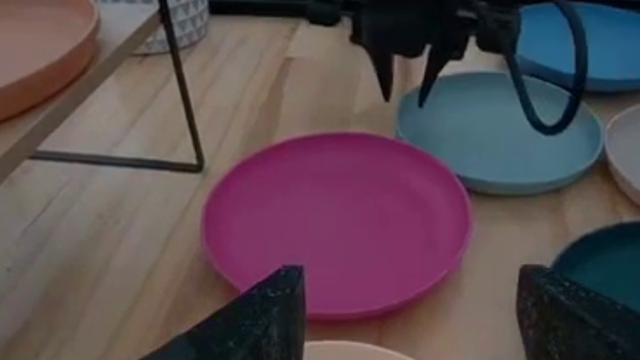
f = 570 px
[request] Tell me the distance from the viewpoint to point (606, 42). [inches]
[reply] That's 25.7 inches.
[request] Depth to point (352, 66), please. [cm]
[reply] That's 64.2 centimeters.
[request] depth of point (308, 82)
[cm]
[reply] 61.7 centimeters.
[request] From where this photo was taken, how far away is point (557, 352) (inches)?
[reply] 3.4 inches, roughly.
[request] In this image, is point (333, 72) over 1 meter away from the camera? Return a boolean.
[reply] false
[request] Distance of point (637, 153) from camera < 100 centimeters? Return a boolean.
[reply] true
